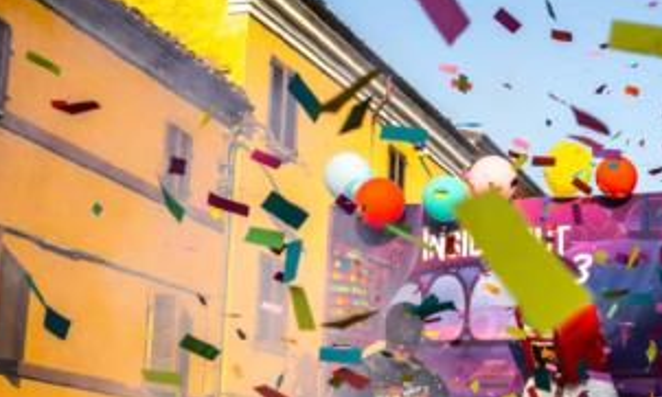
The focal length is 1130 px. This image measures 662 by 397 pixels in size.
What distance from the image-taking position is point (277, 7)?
20748 mm

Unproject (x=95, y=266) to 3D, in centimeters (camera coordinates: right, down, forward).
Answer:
(-321, 97, 1641)

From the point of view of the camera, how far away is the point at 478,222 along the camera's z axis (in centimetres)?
161

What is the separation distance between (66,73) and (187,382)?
484 cm

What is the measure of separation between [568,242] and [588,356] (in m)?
1.54

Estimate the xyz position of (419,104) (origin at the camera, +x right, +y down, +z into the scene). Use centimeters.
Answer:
(187, -196, 2385)

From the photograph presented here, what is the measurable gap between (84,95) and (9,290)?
311cm

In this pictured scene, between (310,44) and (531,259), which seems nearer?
(531,259)

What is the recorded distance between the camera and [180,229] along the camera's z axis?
1826 centimetres

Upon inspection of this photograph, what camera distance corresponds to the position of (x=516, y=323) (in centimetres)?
933

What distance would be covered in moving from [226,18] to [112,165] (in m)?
4.11

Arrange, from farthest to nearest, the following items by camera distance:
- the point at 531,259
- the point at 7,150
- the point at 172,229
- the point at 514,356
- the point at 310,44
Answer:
the point at 310,44 > the point at 172,229 > the point at 7,150 > the point at 514,356 > the point at 531,259

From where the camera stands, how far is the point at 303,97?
6262 millimetres

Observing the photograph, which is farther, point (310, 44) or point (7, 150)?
point (310, 44)

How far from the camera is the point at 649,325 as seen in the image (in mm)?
9276

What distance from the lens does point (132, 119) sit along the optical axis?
698 inches

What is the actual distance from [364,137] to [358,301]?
13724 mm

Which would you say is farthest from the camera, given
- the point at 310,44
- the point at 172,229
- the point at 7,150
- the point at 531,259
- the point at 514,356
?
the point at 310,44

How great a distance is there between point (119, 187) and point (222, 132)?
2978 mm

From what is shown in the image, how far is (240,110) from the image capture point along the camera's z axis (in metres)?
19.9

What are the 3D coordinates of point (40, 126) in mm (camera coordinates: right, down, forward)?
(-3743, -910, 15878)

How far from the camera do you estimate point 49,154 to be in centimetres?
1595
